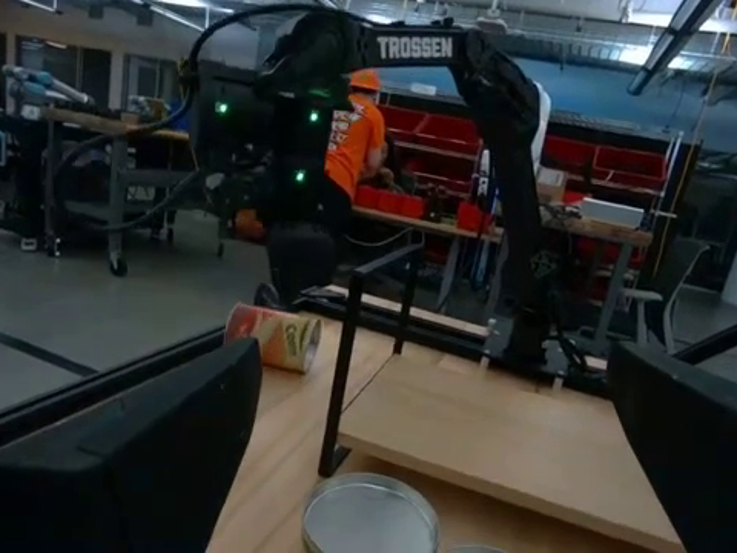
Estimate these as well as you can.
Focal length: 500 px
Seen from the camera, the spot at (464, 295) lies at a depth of 3.438 metres.
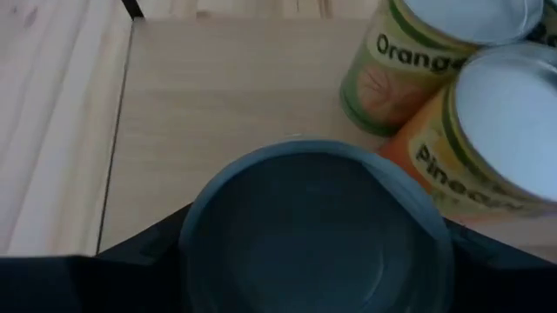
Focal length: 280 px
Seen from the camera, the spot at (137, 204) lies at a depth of 0.174 metres.
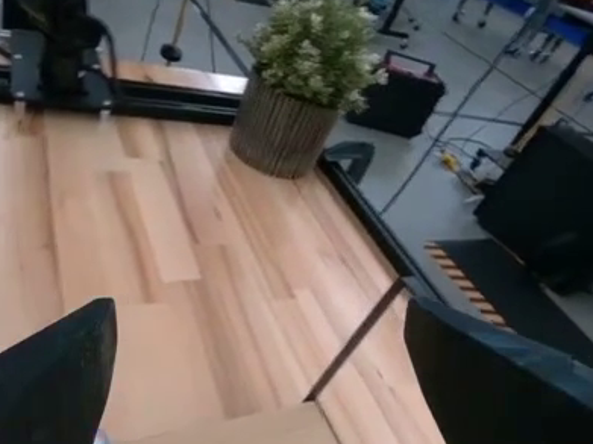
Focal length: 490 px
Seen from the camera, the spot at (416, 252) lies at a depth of 2.335 metres.
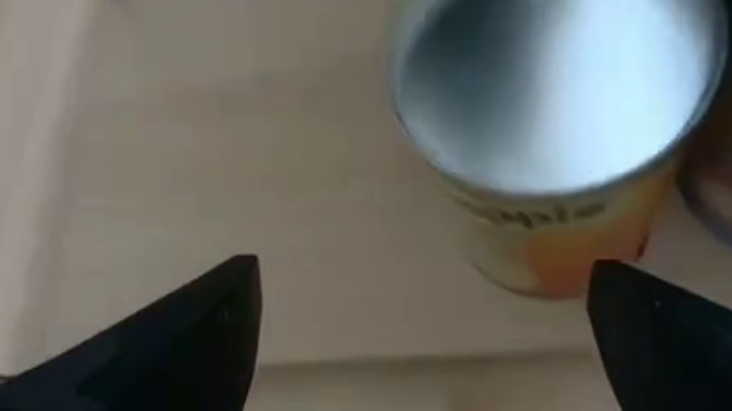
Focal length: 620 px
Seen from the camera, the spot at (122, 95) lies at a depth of 0.271 metres.
